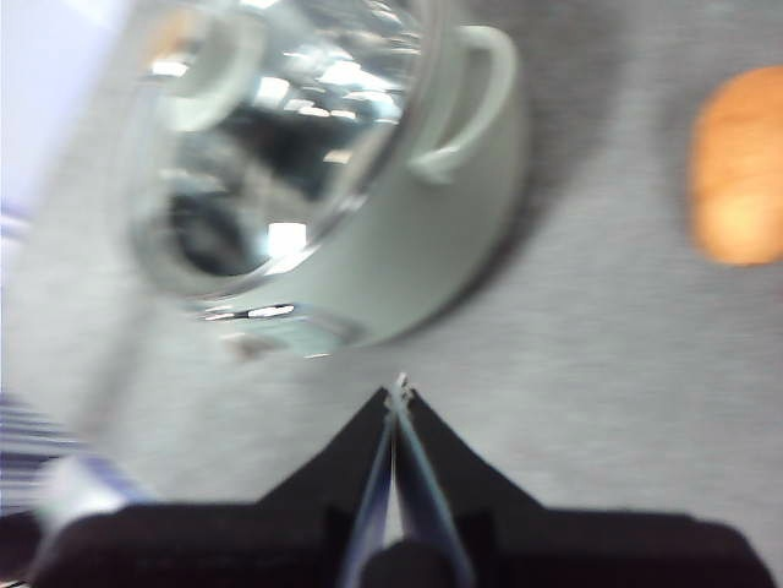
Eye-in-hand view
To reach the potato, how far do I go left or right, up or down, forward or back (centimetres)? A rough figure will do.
Right 15 centimetres, then up 4 centimetres, then forward 13 centimetres.
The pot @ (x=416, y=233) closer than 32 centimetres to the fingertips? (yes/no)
Yes.
